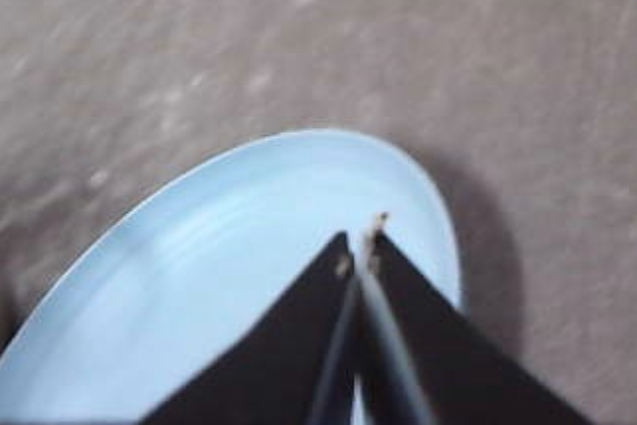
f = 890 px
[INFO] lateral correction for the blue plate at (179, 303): Left
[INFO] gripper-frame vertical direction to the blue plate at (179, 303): Down
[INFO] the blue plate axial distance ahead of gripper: 17.5 centimeters
